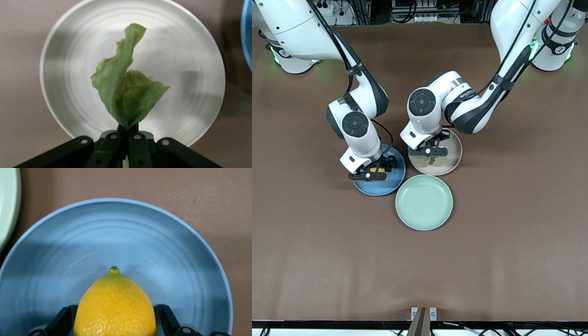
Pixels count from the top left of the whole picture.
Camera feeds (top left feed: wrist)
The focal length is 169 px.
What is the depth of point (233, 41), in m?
0.18
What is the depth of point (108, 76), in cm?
12.5
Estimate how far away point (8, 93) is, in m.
0.23
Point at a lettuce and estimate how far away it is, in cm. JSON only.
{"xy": [124, 85], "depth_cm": 12.8}
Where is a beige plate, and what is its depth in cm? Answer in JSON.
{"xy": [191, 73], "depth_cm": 18.8}
